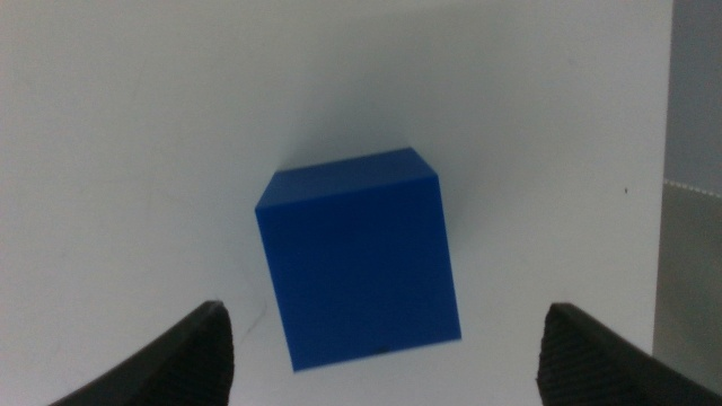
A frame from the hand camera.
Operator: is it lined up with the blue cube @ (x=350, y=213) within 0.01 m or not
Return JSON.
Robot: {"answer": false}
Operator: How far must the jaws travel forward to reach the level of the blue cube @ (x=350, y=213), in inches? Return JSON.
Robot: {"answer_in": 1.1}
